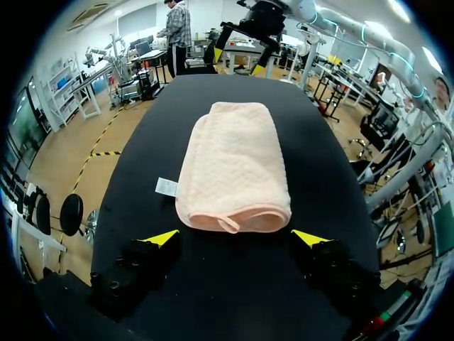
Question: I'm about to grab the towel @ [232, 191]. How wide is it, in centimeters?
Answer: 21.1 cm

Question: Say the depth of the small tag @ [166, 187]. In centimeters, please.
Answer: 26.7 cm

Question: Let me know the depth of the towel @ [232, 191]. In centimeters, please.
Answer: 24.0 cm

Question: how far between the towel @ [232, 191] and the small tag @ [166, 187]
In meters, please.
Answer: 0.129 m

